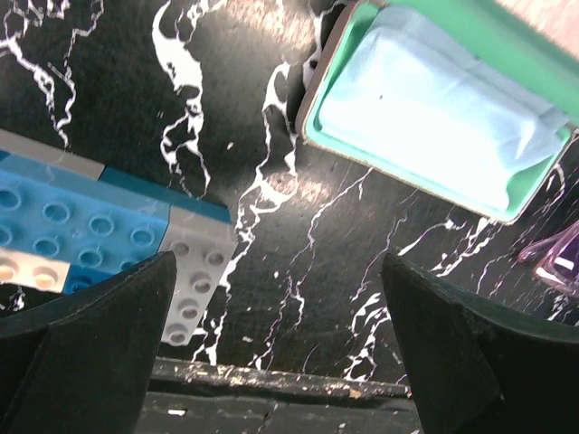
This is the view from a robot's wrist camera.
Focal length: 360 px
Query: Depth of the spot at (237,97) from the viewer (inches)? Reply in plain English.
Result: Close to 6.7 inches.
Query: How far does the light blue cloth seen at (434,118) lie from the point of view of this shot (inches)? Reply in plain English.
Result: 7.4 inches, roughly.
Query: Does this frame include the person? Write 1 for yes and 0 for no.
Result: 0
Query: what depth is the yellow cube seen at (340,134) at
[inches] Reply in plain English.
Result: I can't spot any yellow cube.
